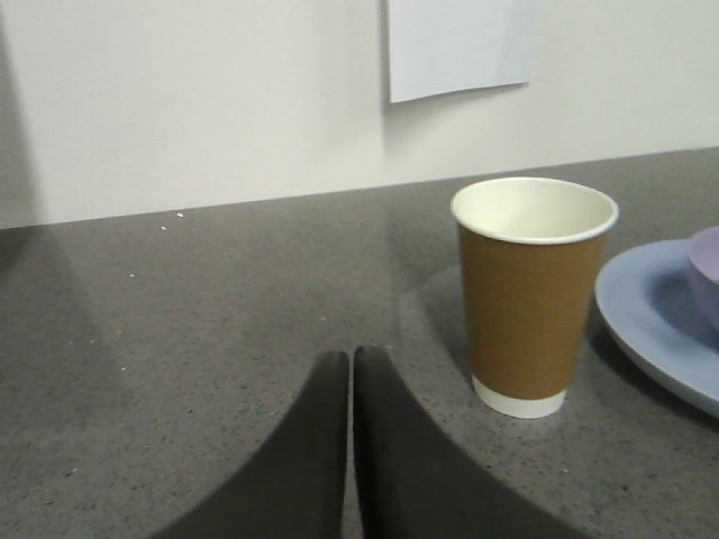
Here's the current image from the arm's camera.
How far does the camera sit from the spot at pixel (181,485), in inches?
approximately 12.4 in
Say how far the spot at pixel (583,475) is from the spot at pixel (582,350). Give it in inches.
approximately 4.5 in
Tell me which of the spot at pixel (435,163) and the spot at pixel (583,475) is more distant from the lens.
the spot at pixel (435,163)
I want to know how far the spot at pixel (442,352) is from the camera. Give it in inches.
approximately 15.8 in
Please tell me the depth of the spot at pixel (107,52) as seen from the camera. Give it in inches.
approximately 23.9 in
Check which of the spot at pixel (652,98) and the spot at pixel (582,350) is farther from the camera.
the spot at pixel (652,98)
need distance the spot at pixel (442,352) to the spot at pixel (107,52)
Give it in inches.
approximately 18.9 in
